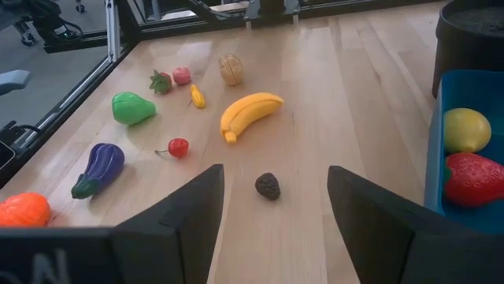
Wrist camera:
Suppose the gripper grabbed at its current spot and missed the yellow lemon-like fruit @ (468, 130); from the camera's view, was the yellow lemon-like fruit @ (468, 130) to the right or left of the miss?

Right

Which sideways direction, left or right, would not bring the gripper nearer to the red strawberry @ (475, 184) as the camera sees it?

Left

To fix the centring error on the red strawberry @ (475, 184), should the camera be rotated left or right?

Right

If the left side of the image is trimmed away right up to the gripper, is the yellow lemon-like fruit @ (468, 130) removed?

No

